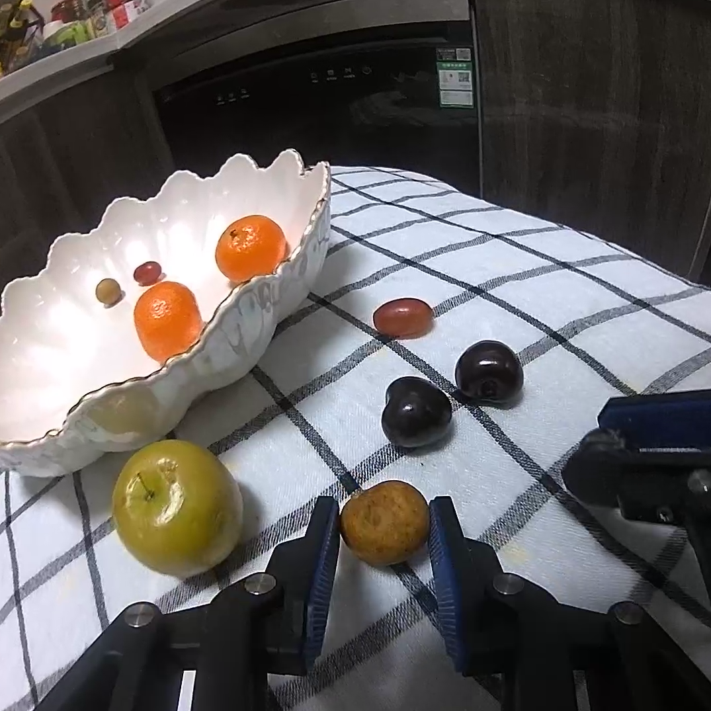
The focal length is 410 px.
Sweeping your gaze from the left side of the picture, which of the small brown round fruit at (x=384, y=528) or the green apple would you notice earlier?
The green apple.
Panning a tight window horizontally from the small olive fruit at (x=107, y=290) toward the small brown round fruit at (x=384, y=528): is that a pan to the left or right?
Right.
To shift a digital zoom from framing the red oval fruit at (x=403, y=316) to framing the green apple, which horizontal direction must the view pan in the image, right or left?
Left.
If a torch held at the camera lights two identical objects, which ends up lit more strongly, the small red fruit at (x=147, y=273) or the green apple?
The green apple.
